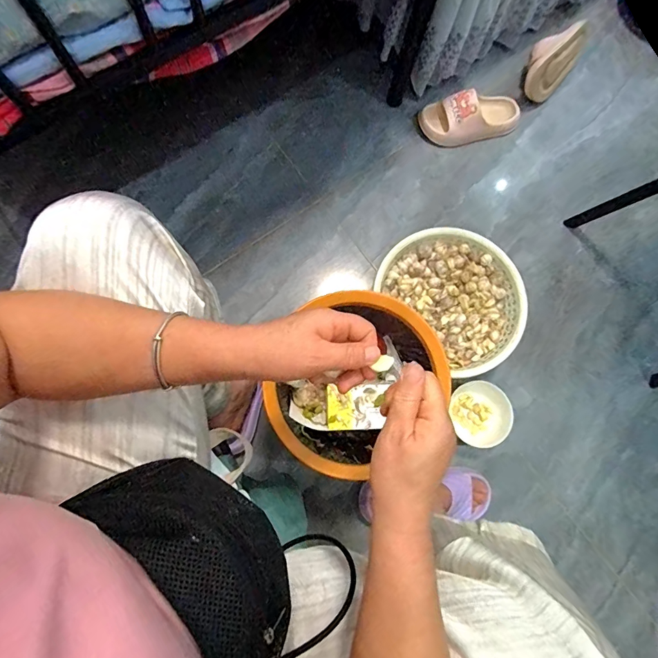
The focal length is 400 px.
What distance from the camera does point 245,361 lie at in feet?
1.089

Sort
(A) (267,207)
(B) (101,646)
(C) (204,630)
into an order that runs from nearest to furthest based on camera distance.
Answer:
(B) (101,646) → (C) (204,630) → (A) (267,207)

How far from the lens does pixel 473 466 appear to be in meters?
0.800

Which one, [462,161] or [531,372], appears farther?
[462,161]

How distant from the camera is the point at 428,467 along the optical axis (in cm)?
30.0

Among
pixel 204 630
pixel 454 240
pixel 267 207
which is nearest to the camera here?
pixel 204 630

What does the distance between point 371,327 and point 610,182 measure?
92.2 cm

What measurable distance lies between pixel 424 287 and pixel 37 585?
2.398 ft

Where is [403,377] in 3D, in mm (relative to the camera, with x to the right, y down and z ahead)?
(61, 40, 328)

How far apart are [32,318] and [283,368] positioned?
7.85 inches

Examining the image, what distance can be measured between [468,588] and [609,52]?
1.278m

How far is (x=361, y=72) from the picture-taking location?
0.966 metres

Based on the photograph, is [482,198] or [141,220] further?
[482,198]

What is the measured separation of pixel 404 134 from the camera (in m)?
0.968

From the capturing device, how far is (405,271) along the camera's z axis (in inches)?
31.89

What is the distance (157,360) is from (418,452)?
0.222 m

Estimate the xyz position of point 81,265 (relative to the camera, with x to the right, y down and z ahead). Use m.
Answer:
(-0.228, -0.059, 0.373)

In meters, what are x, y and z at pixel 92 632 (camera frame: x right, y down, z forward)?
(-0.129, 0.166, 0.221)

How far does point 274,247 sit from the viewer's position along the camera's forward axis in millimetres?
901

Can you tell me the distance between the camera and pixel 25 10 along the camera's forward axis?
0.398 meters

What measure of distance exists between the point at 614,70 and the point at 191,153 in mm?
1064

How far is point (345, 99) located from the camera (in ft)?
3.202
